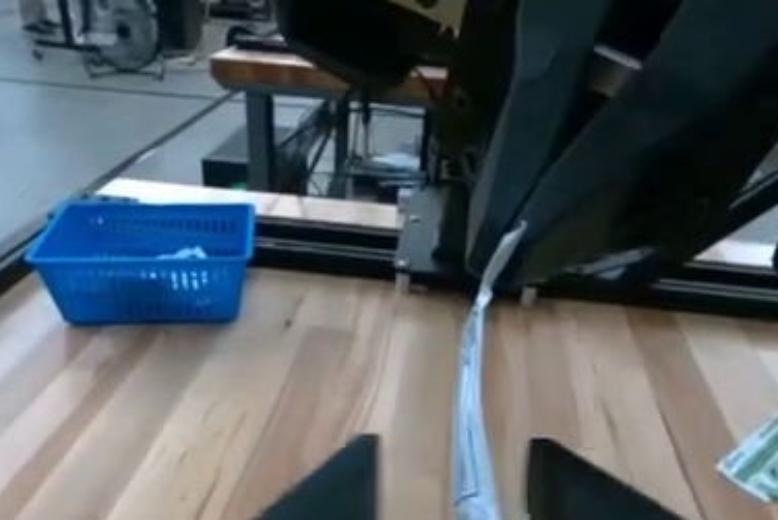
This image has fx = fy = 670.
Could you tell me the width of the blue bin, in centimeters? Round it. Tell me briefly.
About 15 cm.
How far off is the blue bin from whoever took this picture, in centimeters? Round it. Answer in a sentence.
I'd estimate 56 cm.
